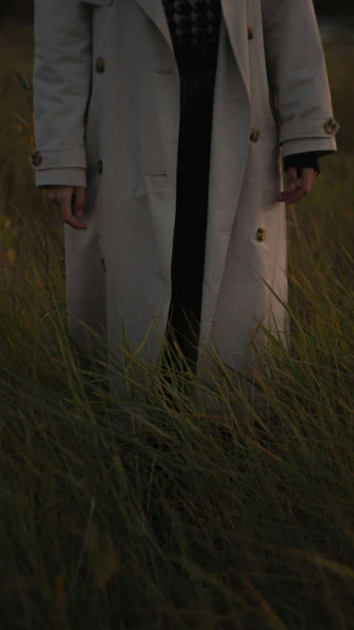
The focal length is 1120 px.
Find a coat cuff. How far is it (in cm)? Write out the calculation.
Position in the image: (308, 129)
Edges: (280, 131), (338, 126)
Size in the image = √((338 − 280)² + (131 − 126)²) = 58 px
True size ≈ 15.5 cm
Depth = focal length × true size ÷ size in the image = 1120 × 15.5 ÷ 58 = 299.3 cm
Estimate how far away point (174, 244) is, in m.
3.02
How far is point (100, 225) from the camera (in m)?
3.01
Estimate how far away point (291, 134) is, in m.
2.96
